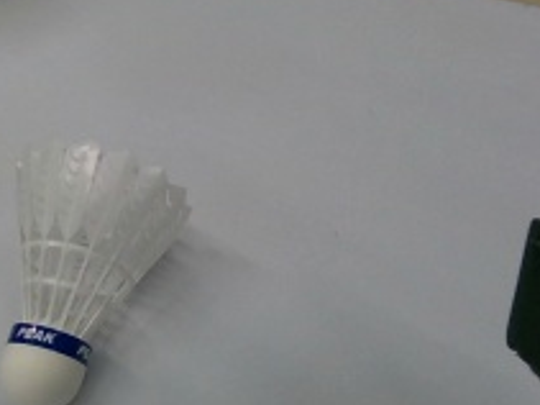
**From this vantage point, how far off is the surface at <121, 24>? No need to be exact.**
About 0.34 metres

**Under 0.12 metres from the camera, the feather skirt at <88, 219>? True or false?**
False

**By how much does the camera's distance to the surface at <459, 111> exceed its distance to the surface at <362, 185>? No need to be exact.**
About 0.04 metres

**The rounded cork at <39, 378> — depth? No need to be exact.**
About 0.15 metres

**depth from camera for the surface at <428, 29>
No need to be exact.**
About 0.33 metres

